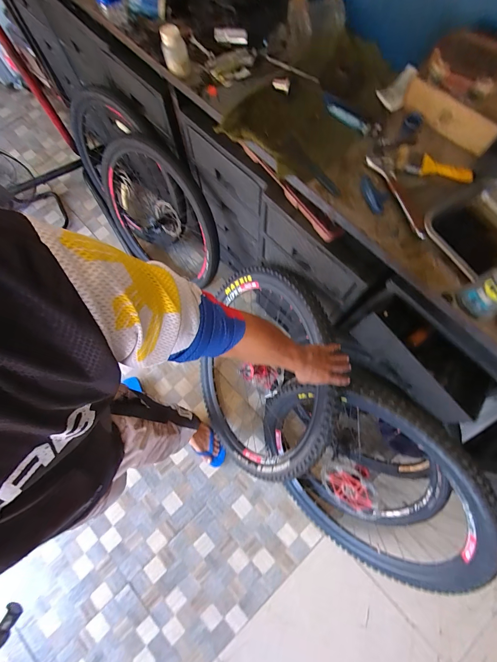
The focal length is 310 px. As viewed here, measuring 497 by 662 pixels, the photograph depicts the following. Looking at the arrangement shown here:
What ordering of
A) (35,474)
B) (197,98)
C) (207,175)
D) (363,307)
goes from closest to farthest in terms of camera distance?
(35,474)
(197,98)
(363,307)
(207,175)

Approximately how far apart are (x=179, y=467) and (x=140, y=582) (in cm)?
43.9

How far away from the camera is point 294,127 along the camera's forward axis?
70.3 cm

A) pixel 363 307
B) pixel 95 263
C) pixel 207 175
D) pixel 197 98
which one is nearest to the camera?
pixel 95 263

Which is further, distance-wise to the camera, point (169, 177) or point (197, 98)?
point (169, 177)

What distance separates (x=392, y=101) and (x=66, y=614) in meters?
1.986

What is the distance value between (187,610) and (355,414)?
99.0 centimetres

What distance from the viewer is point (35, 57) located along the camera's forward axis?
1654 millimetres

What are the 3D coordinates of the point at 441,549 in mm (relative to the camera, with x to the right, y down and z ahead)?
(549, 623, 874)

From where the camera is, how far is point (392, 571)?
1013 mm

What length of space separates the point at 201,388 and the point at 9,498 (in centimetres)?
116.3

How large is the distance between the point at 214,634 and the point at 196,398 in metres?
0.874

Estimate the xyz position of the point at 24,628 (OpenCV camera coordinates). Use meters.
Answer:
(-0.848, 1.125, 1.158)

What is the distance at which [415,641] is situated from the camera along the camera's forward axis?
1124mm

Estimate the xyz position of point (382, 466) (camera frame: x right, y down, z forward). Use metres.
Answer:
(0.506, 0.512, 1.161)

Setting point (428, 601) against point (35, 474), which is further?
point (428, 601)

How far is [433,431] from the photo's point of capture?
0.713 m

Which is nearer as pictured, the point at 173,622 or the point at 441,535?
the point at 441,535

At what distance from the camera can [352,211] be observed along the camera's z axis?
2.154ft

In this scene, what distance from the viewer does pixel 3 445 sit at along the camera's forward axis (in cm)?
21.2

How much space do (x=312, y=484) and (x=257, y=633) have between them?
59.8cm

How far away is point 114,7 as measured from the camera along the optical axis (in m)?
0.800

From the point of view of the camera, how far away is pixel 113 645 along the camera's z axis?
45.28 inches
